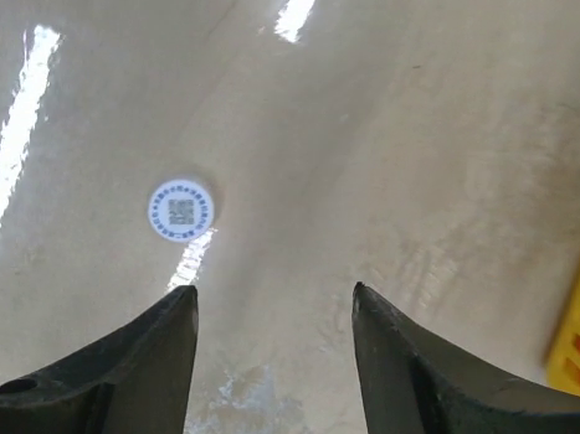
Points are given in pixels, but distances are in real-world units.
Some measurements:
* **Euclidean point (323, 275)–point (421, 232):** 55 millimetres
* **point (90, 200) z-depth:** 216 millimetres
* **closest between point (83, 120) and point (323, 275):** point (83, 120)
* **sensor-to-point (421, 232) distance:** 251 millimetres
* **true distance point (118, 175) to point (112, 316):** 70 millimetres
